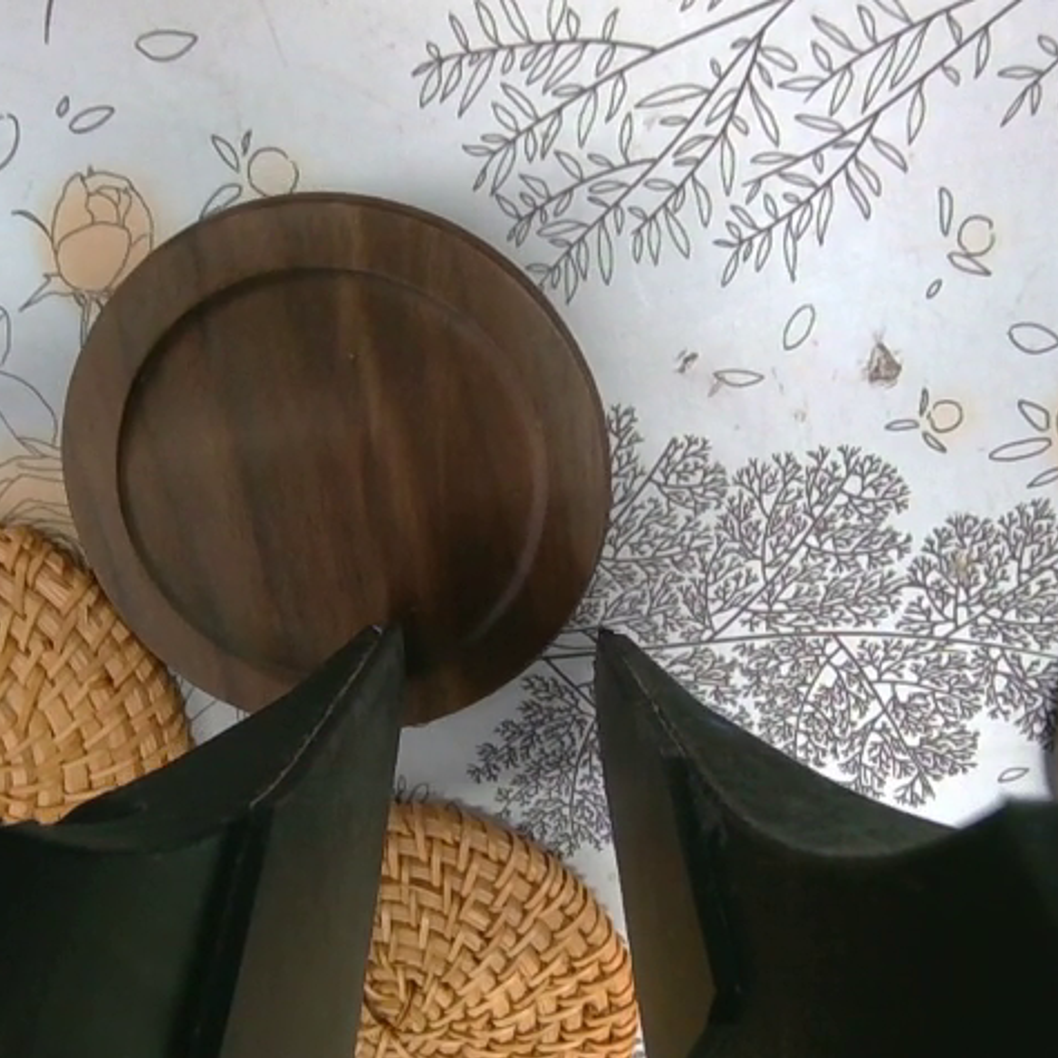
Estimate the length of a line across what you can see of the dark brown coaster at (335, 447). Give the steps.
Real span ≈ 8.9 cm
Edge pixels: (64, 433), (609, 479)
Apparent span = √((609 - 64)² + (479 - 433)²) = 547 px
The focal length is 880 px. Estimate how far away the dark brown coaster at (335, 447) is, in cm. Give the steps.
Distance from the camera = focal length · real span / apparent span = 880 · 8.9 / 547 = 14.3 cm
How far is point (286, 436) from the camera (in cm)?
14.1
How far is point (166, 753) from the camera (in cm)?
16.1
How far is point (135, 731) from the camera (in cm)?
15.9
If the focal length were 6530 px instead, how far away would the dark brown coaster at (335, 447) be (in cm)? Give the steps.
Distance from the camera = focal length · real span / apparent span = 6530 · 8.9 / 547 = 106.2 cm
